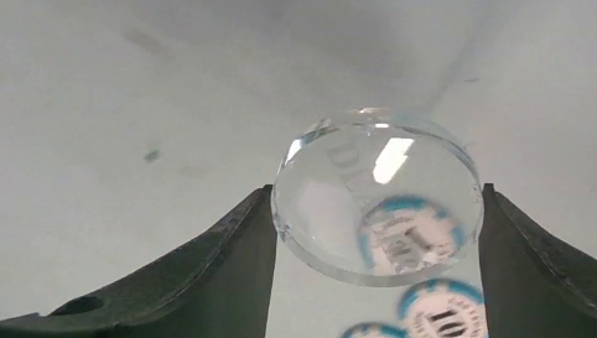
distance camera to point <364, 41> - 17.9 cm
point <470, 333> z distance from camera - 21.8 cm
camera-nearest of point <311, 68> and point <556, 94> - point <556, 94>
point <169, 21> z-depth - 20.1 cm
